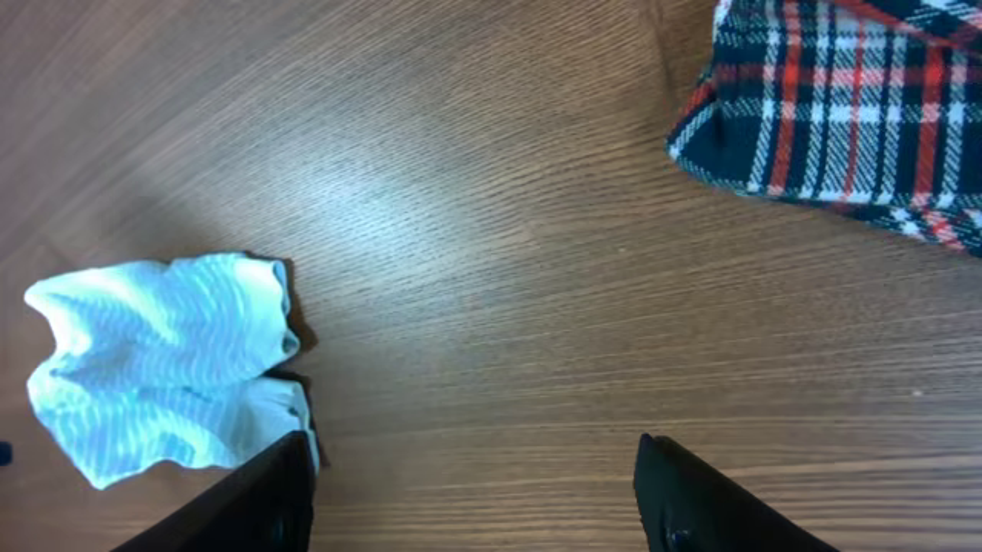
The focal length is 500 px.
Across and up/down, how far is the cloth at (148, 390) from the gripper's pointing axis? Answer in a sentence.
To center the cloth at (148, 390) on the tool axis, the gripper moves 246 mm left and 153 mm down.
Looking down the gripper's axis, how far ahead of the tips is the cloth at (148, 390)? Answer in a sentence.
Moving straight along its axis, the tool tip reaches the level of the cloth at (148, 390) after 216 mm.
